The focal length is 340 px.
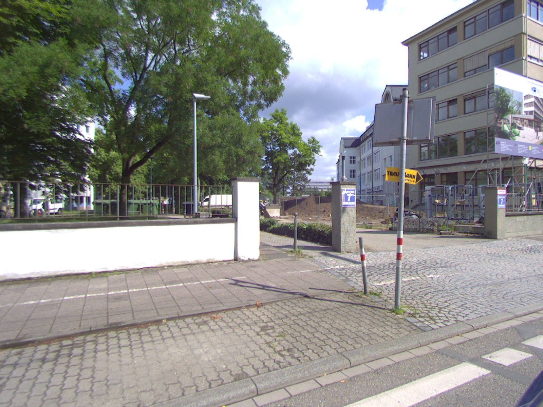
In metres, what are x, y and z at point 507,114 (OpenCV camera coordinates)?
(10.05, -3.65, 13.88)

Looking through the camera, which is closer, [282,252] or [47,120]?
[282,252]

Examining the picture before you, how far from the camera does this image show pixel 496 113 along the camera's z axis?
13.6 meters

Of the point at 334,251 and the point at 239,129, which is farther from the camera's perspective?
the point at 239,129

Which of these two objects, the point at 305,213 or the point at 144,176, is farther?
the point at 144,176

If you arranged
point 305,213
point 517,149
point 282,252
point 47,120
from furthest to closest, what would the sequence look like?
point 305,213
point 517,149
point 47,120
point 282,252

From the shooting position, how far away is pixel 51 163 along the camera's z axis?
1278 cm

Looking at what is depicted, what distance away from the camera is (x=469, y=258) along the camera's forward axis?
867cm

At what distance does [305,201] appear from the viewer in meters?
36.8

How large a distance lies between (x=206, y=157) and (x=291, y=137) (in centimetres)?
1937

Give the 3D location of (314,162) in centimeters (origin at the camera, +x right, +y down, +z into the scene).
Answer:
(467, -426, 3658)

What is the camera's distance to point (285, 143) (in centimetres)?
3678

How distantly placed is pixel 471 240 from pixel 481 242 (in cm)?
35

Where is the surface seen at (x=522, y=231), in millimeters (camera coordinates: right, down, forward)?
(10361, 1102, 13447)

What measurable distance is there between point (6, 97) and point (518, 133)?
19.2 m

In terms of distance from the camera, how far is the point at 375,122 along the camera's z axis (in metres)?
5.32

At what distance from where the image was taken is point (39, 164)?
13.3 meters

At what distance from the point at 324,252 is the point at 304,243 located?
1531 millimetres

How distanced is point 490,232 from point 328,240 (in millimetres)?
7000

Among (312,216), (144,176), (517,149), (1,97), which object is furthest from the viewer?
(144,176)

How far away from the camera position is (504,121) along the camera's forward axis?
13.8 metres

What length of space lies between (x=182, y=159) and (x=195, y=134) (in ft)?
38.4

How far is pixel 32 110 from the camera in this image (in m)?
11.3
